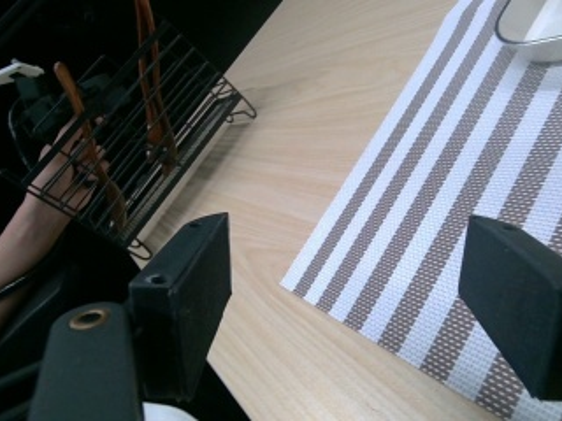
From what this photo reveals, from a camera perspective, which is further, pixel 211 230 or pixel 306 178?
pixel 306 178

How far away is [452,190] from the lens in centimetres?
17.5

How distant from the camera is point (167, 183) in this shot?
439 millimetres

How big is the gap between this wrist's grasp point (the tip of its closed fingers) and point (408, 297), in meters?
0.068

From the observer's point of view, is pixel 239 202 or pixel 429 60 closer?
pixel 429 60

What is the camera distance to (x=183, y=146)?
1.550 feet

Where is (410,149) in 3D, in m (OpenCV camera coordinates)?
(0.075, -0.035, 0.215)

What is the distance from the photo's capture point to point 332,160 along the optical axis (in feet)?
0.878

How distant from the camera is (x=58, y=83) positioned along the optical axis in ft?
3.523

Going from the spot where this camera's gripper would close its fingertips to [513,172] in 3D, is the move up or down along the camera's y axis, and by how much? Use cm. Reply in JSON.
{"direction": "up", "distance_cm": 2.3}

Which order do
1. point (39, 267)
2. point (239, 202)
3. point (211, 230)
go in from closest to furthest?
point (211, 230) → point (239, 202) → point (39, 267)

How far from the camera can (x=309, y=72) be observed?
40.2 cm

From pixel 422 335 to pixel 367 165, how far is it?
118 mm

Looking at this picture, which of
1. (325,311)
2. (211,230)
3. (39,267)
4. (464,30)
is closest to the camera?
(211,230)

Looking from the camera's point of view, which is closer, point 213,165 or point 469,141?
point 469,141

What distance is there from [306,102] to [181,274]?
31.4 cm

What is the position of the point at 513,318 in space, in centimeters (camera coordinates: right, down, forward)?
(4.8, 2.2, 7.5)

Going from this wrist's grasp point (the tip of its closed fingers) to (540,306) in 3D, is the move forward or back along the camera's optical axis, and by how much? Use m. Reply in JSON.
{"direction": "back", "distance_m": 0.045}

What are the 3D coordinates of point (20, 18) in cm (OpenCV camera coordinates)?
(-62.3, -46.2, 95.9)

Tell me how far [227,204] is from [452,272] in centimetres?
23.4

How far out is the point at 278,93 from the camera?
0.434 meters

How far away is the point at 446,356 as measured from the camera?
0.134 m

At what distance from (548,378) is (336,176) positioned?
0.196 m

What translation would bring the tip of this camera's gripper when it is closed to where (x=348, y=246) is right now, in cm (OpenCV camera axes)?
(2.0, 1.3, 9.4)

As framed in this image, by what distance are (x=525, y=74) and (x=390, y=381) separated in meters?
0.163

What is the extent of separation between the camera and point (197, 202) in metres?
0.410

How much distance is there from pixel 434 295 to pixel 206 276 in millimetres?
105
